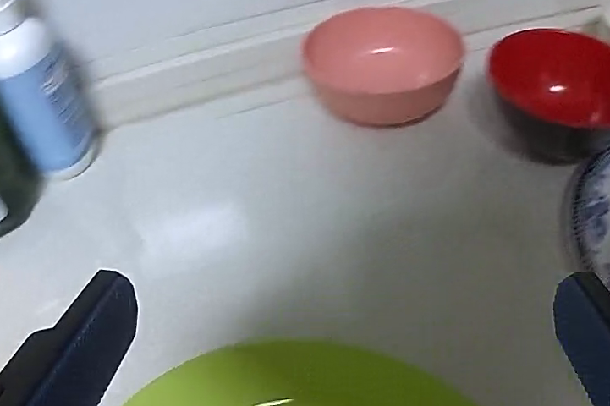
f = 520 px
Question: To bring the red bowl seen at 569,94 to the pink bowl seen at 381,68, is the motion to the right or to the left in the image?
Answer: left

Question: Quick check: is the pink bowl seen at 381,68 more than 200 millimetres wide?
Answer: nope

